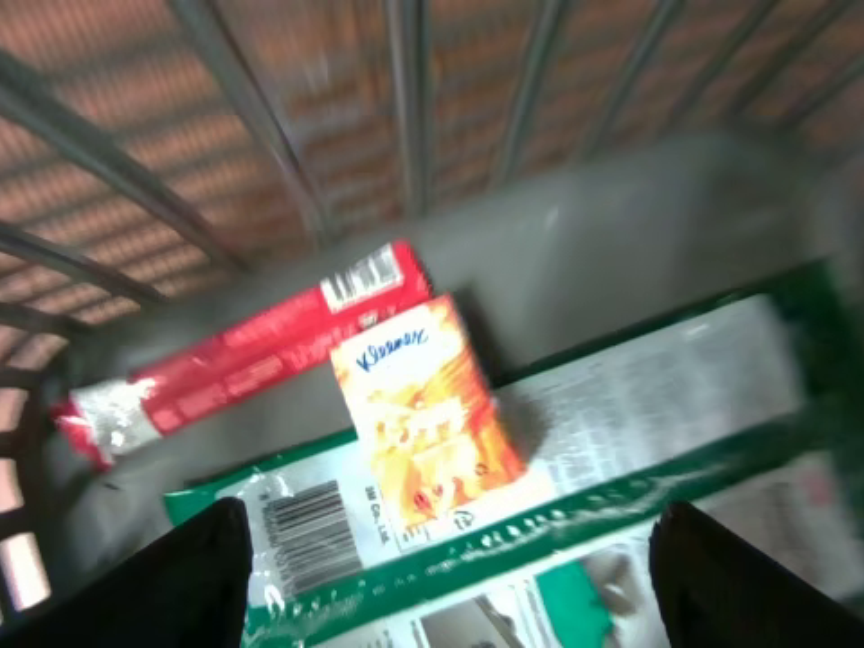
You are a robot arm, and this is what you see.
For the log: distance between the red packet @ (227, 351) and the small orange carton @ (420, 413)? Roughly 8.6 cm
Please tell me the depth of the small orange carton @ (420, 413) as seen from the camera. Roughly 20.5 cm
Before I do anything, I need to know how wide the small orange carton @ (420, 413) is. Roughly 4.9 cm
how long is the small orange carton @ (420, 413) Roughly 7.1 cm
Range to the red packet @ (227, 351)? Roughly 23.3 cm
